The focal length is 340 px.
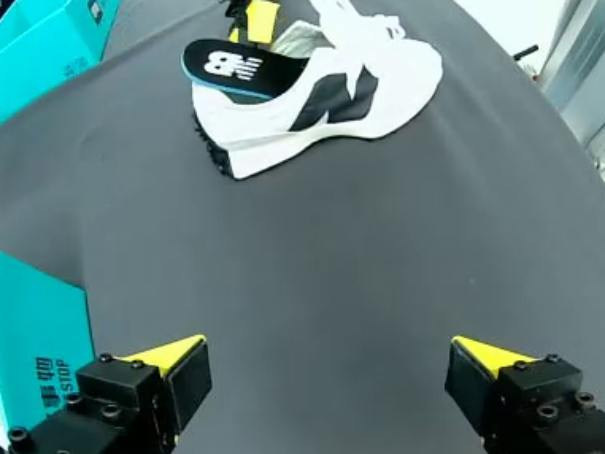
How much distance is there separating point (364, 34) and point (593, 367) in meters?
0.43

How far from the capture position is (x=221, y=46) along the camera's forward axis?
26.3 cm

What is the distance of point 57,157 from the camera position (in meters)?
0.39

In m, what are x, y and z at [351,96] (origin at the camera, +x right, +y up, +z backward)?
(0.046, 0.127, -0.306)

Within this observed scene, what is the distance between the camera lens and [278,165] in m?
0.35

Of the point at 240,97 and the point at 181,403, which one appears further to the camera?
the point at 240,97

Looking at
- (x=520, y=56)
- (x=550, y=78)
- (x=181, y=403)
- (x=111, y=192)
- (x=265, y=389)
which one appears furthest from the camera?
(x=520, y=56)

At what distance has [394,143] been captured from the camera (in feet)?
1.16

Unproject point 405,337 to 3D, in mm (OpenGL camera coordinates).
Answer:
(90, -99, -276)

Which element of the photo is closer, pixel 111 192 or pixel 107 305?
pixel 107 305

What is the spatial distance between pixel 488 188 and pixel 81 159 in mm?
512

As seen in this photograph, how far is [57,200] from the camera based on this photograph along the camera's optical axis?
0.36 metres

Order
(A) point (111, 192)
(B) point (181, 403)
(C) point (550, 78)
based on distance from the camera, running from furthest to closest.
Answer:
(C) point (550, 78)
(A) point (111, 192)
(B) point (181, 403)

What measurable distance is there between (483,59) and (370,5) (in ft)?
0.69

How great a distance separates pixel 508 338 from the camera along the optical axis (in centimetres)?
26.4

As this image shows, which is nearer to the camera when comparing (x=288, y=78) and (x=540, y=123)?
(x=288, y=78)

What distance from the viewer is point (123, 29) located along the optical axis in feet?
1.65

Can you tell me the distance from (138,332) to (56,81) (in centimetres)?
48.7

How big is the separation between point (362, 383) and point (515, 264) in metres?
0.19

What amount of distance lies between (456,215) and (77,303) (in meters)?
0.41

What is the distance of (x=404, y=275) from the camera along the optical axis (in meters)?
0.30

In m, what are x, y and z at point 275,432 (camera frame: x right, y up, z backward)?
(-0.027, -0.178, -0.252)

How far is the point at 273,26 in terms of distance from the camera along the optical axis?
275mm
